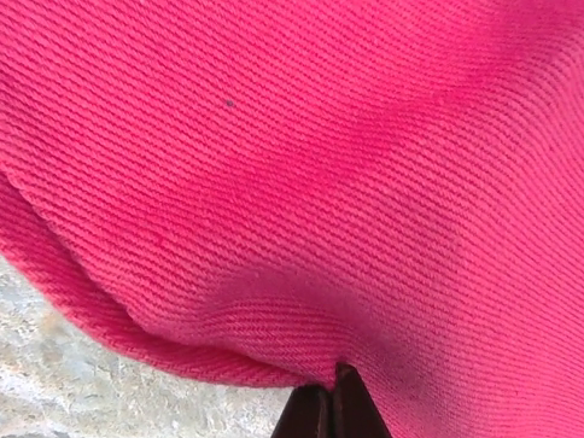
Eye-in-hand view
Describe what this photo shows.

A bright pink piece of knitted fabric fills most of the view, with a folded edge curving across the lower left. Dark gripper tips at the bottom meet at the edge of the fabric. A pale, mottled surface shows in the lower left corner.

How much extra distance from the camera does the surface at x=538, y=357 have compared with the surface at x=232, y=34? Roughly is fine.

~1 inch

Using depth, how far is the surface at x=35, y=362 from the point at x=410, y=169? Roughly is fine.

~4 inches

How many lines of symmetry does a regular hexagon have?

A regular hexagon has six lines of symmetry.

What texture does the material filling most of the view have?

It has fine, closely spaced ribbed lines like a knit.

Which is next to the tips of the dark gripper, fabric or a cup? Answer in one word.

Fabric

